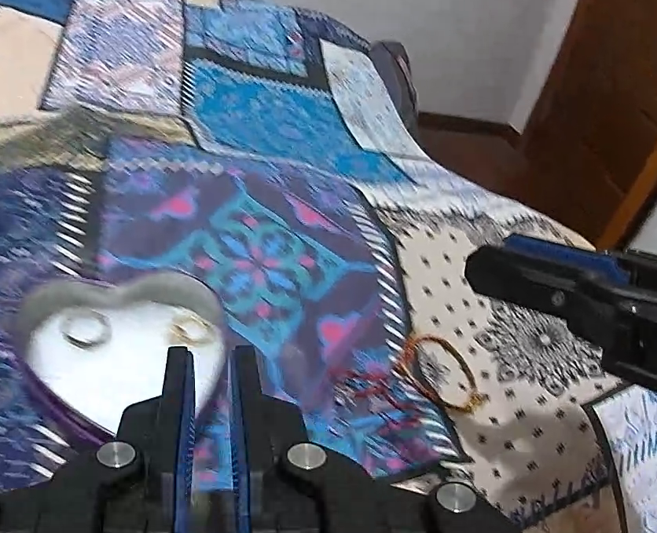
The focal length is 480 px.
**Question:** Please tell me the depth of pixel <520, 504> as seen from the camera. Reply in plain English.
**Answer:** I'd estimate 250 millimetres.

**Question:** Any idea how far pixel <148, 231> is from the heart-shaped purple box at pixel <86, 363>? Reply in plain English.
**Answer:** Roughly 107 millimetres in a straight line.

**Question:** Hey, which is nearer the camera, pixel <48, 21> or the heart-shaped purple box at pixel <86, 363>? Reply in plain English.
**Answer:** The heart-shaped purple box at pixel <86, 363> is nearer the lens.

